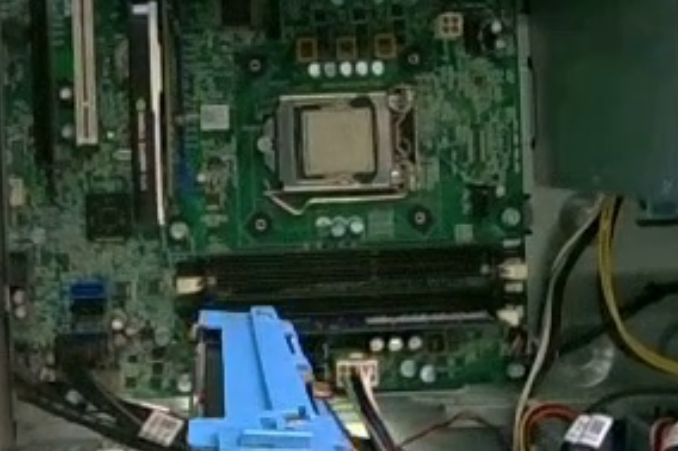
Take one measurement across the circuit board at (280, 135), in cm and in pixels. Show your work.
Real size ~ 24.2 cm
Endpoints: (6, 143), (519, 129)
Apparent size = sqrt((519 - 6)**2 + (143 - 129)**2) = 513 px
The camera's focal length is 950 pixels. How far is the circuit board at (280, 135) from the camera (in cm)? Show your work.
Depth = focal length * real size / apparent size = 950 * 24.2 / 513 = 44.8 cm
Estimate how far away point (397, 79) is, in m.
0.445
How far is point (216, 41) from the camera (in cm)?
44.6
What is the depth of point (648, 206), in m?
0.453
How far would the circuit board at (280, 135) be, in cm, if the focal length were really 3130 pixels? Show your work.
Depth = focal length * real size / apparent size = 3130 * 24.2 / 513 = 147.7 cm
